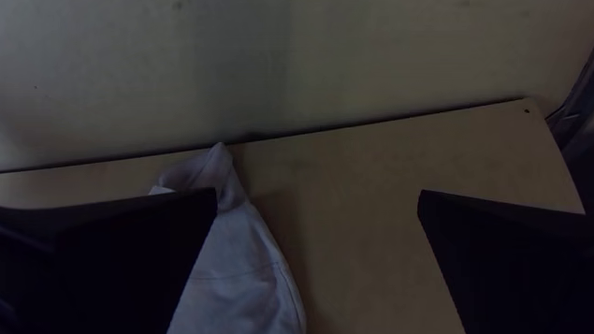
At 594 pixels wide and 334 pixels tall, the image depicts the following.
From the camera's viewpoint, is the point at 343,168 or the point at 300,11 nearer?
the point at 300,11

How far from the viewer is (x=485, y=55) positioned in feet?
0.953

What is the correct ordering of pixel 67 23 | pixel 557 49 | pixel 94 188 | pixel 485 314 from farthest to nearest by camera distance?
pixel 94 188 > pixel 557 49 > pixel 67 23 > pixel 485 314

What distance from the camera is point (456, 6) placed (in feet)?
0.790

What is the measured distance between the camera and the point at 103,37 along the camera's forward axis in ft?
0.852

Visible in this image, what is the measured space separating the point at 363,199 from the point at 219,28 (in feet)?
0.711

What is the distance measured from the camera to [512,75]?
315mm

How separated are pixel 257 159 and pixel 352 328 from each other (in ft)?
0.690

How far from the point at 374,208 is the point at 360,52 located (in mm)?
155

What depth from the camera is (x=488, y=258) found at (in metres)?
0.066

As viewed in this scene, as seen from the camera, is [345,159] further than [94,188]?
No

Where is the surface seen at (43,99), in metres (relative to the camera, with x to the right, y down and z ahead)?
(-0.342, -0.072, 0.325)

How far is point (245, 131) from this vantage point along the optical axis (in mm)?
388

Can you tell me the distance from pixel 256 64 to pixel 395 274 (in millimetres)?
241

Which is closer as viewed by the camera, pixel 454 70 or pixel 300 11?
pixel 300 11

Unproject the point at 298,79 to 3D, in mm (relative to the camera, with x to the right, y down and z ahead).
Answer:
(2, -88, 320)

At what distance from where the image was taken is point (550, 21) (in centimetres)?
24.4

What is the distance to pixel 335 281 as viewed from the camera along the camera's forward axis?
29.0cm

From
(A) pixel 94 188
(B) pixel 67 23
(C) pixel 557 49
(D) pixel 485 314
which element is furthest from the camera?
(A) pixel 94 188

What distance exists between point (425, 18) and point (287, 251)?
0.849 feet

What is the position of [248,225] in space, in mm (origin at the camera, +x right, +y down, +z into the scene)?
(-47, 58, 308)

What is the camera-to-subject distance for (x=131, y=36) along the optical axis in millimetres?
261

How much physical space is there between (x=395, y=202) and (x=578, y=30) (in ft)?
1.023
